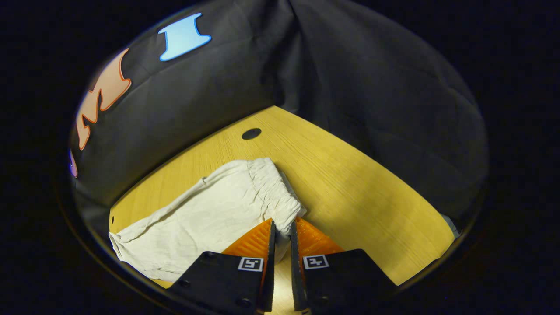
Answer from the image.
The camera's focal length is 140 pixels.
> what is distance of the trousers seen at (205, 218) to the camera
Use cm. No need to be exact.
17 centimetres.
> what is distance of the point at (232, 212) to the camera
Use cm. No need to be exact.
17 centimetres.
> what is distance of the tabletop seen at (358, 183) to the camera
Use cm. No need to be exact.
18 centimetres.
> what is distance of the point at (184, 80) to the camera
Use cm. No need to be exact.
27 centimetres.
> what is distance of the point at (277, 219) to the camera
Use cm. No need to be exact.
13 centimetres.
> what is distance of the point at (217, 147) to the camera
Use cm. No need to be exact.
35 centimetres.
